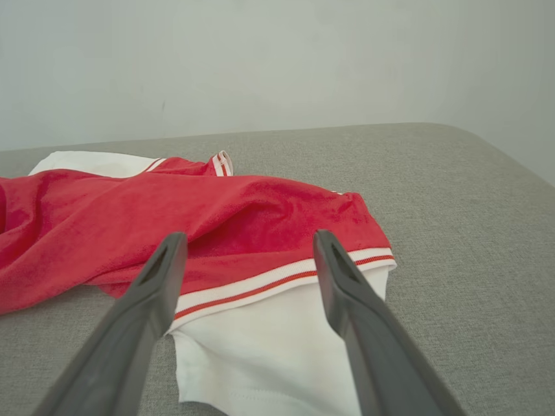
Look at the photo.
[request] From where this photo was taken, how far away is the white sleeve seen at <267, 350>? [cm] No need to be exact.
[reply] 18 centimeters
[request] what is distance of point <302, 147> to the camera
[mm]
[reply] 415 millimeters
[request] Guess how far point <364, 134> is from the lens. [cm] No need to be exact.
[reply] 47 centimeters
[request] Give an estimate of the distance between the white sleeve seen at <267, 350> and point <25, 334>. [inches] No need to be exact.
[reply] 7 inches
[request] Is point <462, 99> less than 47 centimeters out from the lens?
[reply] no
